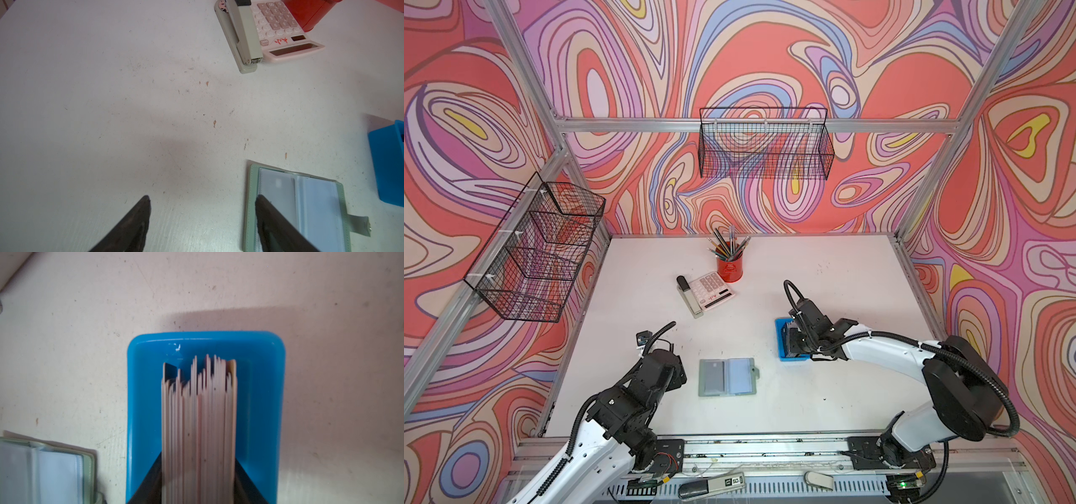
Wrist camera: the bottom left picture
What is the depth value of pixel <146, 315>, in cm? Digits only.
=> 13.5
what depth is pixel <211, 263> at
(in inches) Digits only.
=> 4.7
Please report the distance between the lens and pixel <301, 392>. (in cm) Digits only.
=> 10.7
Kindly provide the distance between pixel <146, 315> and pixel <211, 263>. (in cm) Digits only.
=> 7.1
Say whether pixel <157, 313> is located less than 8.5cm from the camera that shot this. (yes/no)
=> no
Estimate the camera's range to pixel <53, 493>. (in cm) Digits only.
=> 16.0
